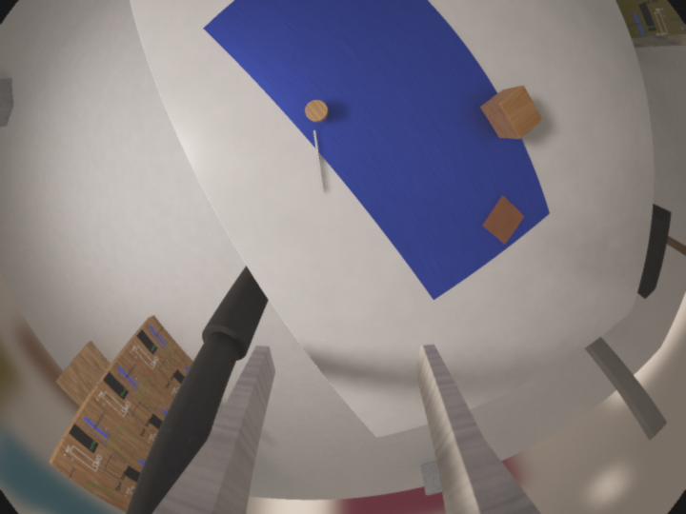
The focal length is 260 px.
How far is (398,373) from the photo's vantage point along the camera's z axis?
1.523ft

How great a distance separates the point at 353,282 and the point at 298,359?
1.077m

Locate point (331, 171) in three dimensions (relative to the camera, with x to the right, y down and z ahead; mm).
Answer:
(-15, -105, 306)

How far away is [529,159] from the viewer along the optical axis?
0.287 metres

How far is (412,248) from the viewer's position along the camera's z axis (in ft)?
1.143

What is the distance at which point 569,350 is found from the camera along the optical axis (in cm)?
47.5

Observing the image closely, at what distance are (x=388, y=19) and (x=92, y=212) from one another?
5.192 ft

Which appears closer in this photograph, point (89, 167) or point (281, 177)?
point (281, 177)

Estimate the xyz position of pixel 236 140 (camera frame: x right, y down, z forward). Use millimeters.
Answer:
(-135, -148, 286)

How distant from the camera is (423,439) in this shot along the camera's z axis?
1.782 meters

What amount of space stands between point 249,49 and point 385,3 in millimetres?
180

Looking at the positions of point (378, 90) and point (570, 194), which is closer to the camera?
point (378, 90)

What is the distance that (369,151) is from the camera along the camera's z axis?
0.294 m

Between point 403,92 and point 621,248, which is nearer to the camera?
point 403,92

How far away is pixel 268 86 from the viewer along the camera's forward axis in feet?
0.840

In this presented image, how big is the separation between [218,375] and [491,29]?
62.7 cm

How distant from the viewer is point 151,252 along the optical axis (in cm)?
102.0

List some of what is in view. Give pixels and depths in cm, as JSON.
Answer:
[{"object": "block", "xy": [512, 112], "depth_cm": 22.0}, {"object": "cylinder", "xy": [316, 110], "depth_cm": 25.4}, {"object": "tile", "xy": [503, 220], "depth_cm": 32.3}]
